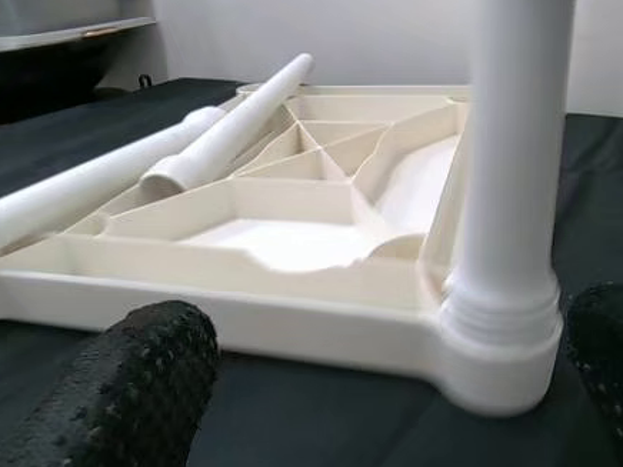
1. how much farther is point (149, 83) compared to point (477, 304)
Looks like 761mm.
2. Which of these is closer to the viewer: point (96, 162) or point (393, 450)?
That would be point (393, 450).
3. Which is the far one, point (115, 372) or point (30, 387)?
Probably point (30, 387).
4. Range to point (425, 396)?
Its depth is about 273mm.
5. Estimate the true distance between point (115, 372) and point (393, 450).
Estimated: 201mm.
